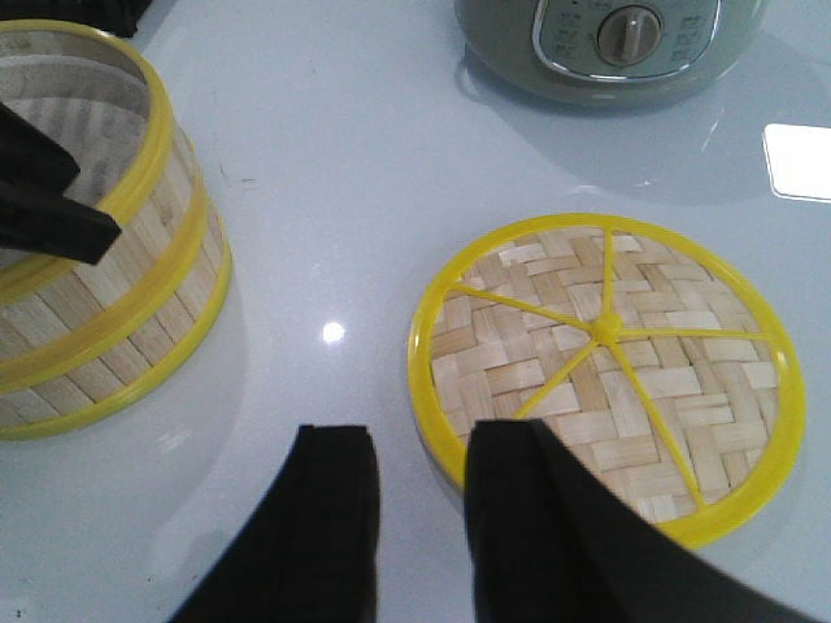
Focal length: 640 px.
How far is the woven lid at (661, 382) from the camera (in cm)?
34.6
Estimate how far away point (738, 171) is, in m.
0.475
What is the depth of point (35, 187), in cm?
24.6
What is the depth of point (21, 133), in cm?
26.4
